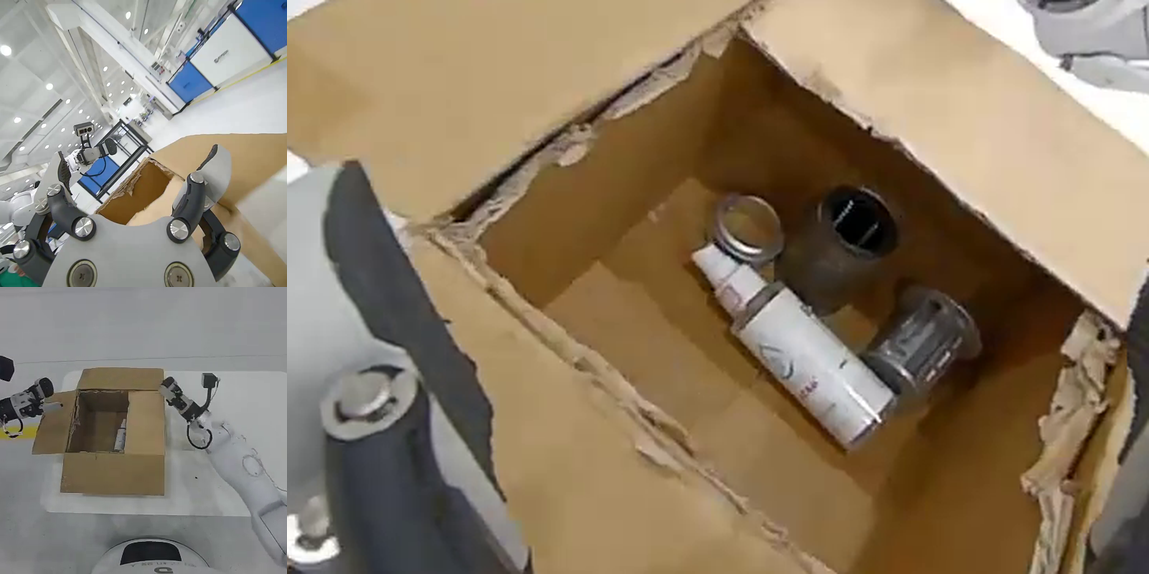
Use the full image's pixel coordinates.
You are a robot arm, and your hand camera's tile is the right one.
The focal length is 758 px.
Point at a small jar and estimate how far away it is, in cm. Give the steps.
Pixel: (928, 337)
Endpoints: (895, 312), (946, 375)
Apparent size = sqrt((946 - 895)^2 + (375 - 312)^2) = 81 px
Physical size ≈ 4.5 cm
Depth = focal length * physical size / apparent size = 758 * 4.5 / 81 = 42.1 cm
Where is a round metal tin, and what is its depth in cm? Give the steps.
Pixel: (745, 237)
Endpoints: (715, 205), (780, 252)
Apparent size = sqrt((780 - 715)^2 + (252 - 205)^2) = 80 px
Physical size ≈ 4.9 cm
Depth = focal length * physical size / apparent size = 758 * 4.9 / 80 = 46.4 cm
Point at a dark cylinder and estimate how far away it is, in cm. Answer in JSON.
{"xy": [845, 246], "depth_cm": 40.4}
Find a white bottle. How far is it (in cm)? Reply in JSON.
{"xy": [802, 353], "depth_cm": 40.6}
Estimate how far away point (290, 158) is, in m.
0.386
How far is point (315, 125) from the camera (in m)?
0.244
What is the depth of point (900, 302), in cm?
46.0
